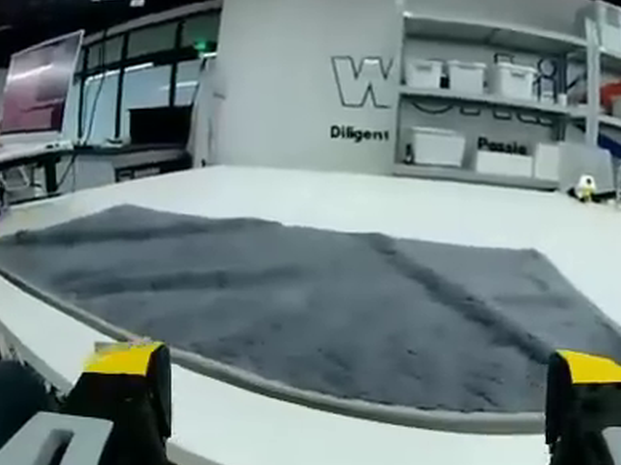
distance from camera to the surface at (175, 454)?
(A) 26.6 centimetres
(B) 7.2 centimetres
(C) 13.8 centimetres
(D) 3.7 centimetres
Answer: (C) 13.8 centimetres
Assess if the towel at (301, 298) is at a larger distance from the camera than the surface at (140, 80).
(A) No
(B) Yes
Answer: (A) No
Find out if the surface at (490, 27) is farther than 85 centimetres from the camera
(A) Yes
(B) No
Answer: (A) Yes
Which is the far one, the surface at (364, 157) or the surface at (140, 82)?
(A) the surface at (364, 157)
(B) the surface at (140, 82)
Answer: (B) the surface at (140, 82)
